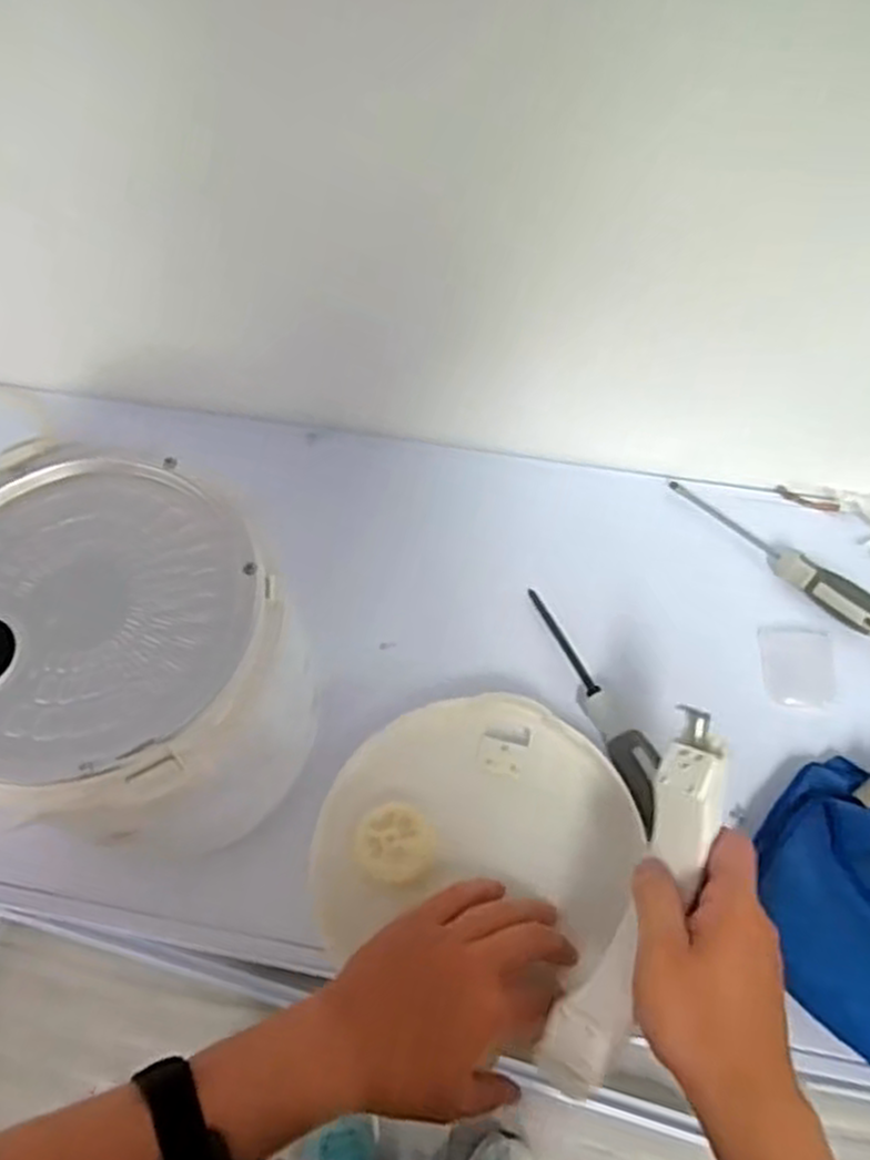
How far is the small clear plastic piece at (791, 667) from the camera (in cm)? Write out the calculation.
Edge pixels: (796, 626), (796, 707)
Physical size ≈ 5.8 cm
Size in the image = 707 - 626 = 81 px
Focal length ≈ 860 px
Depth = focal length * physical size / size in the image = 860 * 5.8 / 81 = 61.6 cm
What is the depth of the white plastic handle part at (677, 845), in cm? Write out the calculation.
Edge pixels: (709, 720), (555, 1087)
Physical size ≈ 20.7 cm
Size in the image = sqrt((709 - 555)^2 + (1087 - 720)^2) = 398 px
Depth = focal length * physical size / size in the image = 860 * 20.7 / 398 = 44.7 cm
